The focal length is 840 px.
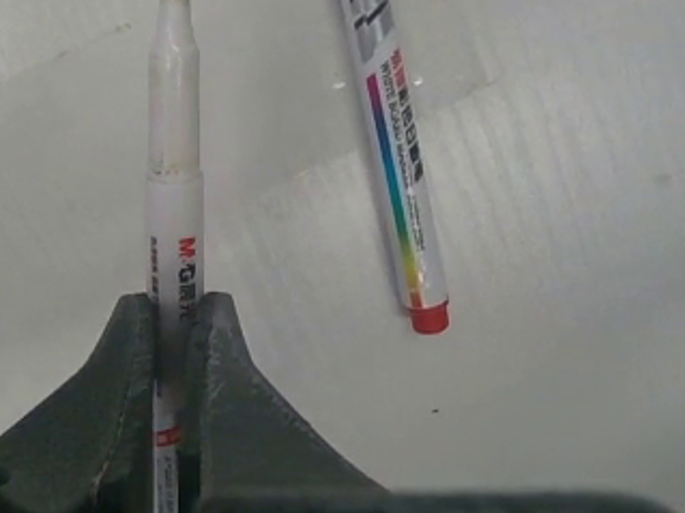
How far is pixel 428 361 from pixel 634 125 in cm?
7.5

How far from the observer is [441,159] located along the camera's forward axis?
0.648ft

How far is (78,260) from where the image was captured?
0.186 metres

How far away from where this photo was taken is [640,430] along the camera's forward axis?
0.235 metres

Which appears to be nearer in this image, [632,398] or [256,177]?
[256,177]

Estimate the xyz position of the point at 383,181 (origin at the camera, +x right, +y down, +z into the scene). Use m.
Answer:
(0.009, -0.017, 0.192)

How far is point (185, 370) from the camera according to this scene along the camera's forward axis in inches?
4.42

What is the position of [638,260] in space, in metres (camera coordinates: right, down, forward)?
(0.072, 0.000, 0.218)

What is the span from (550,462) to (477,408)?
0.089ft

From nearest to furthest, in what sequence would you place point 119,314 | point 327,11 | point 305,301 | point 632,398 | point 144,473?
point 144,473, point 119,314, point 327,11, point 305,301, point 632,398

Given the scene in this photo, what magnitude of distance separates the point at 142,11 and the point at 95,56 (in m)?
0.014

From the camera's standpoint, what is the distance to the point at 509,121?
198 mm

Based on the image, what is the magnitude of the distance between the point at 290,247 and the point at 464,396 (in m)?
0.061

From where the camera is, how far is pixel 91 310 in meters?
0.191

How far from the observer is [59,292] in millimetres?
188

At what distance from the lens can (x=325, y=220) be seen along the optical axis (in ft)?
0.642

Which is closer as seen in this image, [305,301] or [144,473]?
[144,473]

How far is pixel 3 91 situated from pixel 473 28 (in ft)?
0.344

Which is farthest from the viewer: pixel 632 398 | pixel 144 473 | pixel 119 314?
pixel 632 398

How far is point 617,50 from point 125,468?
161mm

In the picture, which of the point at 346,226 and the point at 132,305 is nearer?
the point at 132,305

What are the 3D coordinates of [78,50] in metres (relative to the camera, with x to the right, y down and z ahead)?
(-0.056, -0.044, 0.171)

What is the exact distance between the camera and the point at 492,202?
0.669 feet
